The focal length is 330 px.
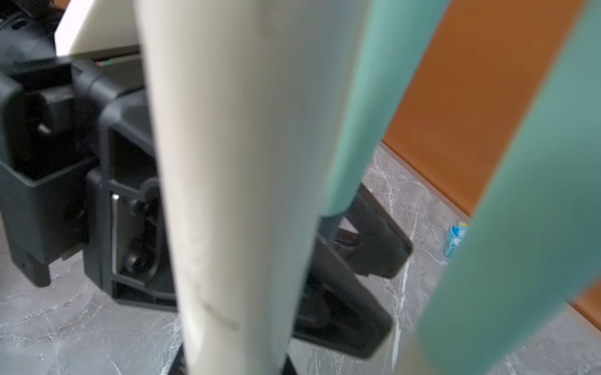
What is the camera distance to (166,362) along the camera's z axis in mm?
317

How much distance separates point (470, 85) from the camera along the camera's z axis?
0.618m

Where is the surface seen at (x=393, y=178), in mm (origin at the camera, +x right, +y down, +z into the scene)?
(162, -17, 659)

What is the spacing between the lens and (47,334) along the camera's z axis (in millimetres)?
300

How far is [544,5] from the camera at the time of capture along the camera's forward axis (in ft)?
1.686

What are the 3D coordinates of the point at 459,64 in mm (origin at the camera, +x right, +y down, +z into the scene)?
(264, -199, 626)

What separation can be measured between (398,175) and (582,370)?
331mm

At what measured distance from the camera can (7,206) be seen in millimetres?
79

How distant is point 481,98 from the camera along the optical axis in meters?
0.607

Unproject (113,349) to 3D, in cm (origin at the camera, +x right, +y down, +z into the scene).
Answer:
(-19.0, 15.4, 31.0)

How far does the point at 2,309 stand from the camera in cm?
30.1

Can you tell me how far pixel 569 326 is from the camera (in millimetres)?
491

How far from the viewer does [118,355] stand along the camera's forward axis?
12.10 inches
